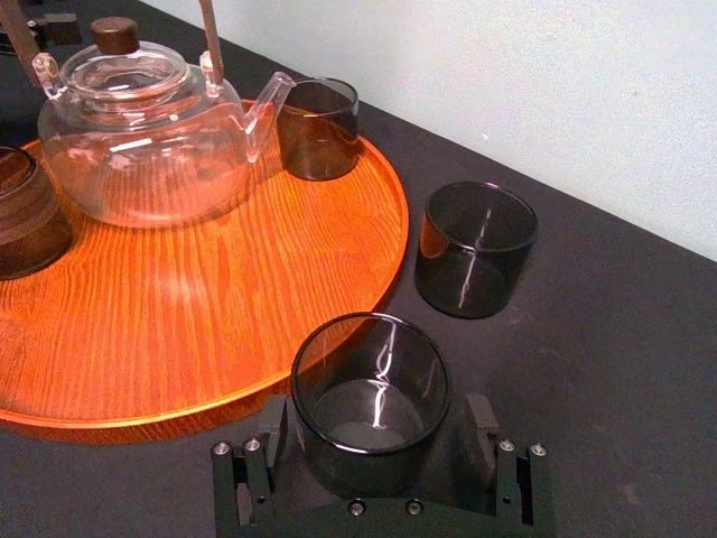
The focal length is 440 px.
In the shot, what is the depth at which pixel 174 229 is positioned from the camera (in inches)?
12.55

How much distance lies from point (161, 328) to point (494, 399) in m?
0.192

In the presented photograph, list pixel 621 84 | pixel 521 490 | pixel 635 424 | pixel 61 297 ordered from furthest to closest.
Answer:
pixel 621 84
pixel 61 297
pixel 635 424
pixel 521 490

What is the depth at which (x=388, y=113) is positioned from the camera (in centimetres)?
46.8

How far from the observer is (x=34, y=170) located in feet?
0.871

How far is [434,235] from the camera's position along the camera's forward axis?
250mm

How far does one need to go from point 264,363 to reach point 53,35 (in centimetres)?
27.5

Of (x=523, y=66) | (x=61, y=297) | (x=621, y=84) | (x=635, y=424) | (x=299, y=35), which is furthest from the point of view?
(x=299, y=35)

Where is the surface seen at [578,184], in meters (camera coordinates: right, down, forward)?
(0.186, -0.078, 0.375)

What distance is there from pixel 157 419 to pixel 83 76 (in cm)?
22.3

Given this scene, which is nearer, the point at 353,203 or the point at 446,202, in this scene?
the point at 446,202

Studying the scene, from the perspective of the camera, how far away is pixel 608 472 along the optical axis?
0.683 feet

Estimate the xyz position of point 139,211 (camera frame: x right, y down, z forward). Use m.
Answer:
(-0.150, -0.044, 0.297)

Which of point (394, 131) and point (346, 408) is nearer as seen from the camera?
point (346, 408)

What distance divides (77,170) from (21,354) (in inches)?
4.63

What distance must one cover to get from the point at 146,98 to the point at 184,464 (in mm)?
217

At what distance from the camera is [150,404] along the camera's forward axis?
8.83 inches

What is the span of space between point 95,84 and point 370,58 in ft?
0.914

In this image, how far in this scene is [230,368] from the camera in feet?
0.788

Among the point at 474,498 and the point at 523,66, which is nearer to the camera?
the point at 474,498

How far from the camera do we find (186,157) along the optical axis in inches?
11.46

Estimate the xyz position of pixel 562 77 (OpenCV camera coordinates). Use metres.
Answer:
(0.157, -0.154, 0.340)

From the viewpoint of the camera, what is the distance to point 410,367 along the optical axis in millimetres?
215
